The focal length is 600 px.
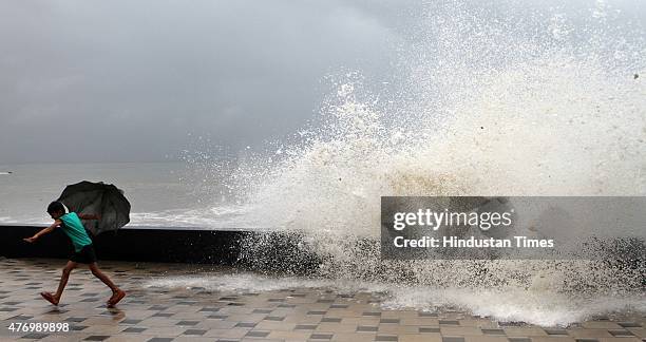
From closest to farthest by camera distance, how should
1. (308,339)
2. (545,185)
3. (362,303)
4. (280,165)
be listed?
(308,339) → (362,303) → (545,185) → (280,165)

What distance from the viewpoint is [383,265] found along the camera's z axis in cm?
748

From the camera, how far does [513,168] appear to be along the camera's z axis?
7.66m

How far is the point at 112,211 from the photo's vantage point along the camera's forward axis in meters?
7.40

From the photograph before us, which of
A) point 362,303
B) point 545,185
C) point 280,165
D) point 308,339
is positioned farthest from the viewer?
point 280,165

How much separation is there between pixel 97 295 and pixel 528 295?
4.75 metres

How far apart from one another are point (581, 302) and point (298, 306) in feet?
9.49

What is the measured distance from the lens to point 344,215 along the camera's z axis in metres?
8.41

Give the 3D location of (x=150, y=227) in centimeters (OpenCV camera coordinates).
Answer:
(-264, 86, 919)

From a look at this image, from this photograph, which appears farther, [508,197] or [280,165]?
[280,165]

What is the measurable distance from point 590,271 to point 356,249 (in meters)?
2.78

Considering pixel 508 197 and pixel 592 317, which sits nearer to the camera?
pixel 592 317

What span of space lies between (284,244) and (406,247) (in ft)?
5.74

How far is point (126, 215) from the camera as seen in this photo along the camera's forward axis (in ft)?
24.6

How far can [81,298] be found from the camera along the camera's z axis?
6699 mm

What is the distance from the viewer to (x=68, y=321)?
562 centimetres

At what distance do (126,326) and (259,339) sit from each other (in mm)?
1323

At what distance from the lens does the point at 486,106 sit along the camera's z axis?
8.33 meters

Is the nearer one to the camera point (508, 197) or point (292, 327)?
point (292, 327)

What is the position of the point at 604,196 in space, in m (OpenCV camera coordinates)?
(3.41, 0.31, 7.28)

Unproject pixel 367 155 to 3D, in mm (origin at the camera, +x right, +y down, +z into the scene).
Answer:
(655, -223, 8773)

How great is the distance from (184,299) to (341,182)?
306 cm

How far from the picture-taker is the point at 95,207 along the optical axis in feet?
23.8
